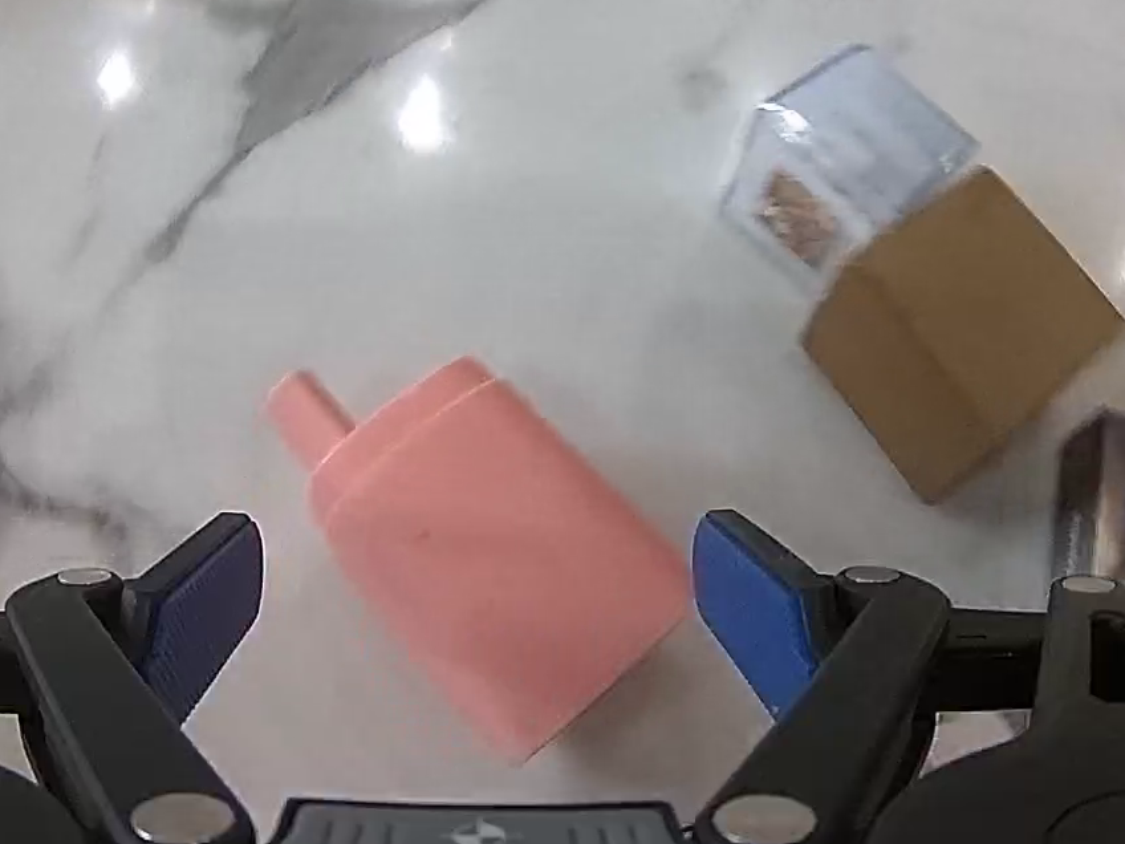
- need width of the pink bottle at (474, 552)
Use mm. Roughly is fine. Return JSON.
- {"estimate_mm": 48}
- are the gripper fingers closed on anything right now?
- No, they're open.
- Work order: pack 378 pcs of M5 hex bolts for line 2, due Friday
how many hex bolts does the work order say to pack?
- The work order says to pack 378 pcs.
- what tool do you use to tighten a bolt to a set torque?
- A torque wrench.
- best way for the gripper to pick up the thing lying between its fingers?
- Turn the gripper so the fingers close across its narrower width, and squeeze gently.
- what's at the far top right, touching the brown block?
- It's a clear plastic-looking box or package with something brownish visible inside.
- If you measured the pink bottle at (474, 552) with a tape, what would you get along its longest side? Use mm. Roughly is fine. Return JSON.
- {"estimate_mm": 68}
